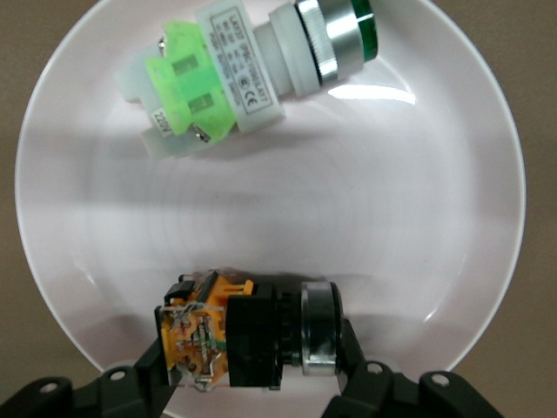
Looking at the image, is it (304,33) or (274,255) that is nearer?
(304,33)

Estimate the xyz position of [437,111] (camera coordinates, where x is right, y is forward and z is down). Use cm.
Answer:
(5.6, 12.0, -3.5)

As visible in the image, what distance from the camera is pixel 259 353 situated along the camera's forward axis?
11.9cm

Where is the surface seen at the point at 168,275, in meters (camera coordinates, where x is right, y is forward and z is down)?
(-0.049, 0.147, 0.029)

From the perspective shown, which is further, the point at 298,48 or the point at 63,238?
the point at 63,238

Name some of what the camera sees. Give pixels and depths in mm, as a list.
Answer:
- switch (235, 336): 119 mm
- plate (418, 219): 133 mm

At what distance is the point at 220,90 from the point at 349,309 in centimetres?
10.3

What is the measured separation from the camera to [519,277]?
140 millimetres

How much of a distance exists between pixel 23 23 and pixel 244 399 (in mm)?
178

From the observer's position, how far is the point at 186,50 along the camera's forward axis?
0.099 meters

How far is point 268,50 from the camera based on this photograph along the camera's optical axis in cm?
10.2

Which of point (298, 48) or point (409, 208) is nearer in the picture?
point (298, 48)

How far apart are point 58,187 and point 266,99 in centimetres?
9.2

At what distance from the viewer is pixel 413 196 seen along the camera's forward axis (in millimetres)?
131

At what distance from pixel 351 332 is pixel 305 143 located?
7.9 centimetres

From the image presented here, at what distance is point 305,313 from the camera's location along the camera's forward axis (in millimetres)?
124

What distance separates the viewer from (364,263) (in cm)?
14.0

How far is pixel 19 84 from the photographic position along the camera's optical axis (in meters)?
0.133
